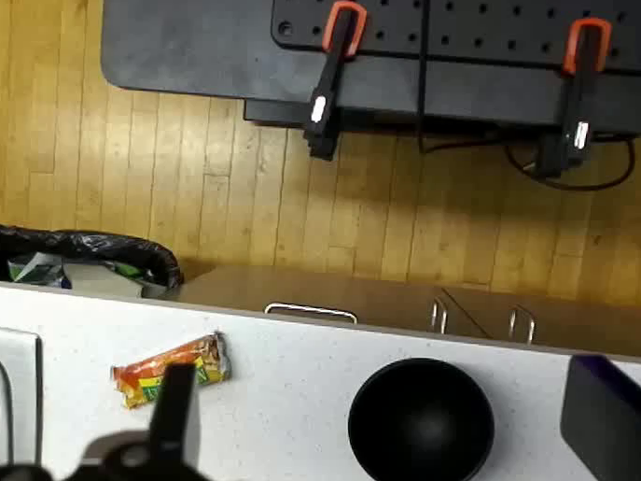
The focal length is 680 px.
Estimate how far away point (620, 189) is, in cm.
146.5
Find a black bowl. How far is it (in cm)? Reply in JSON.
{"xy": [420, 428], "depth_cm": 64.4}
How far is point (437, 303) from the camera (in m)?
1.240
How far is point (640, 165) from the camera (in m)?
1.452
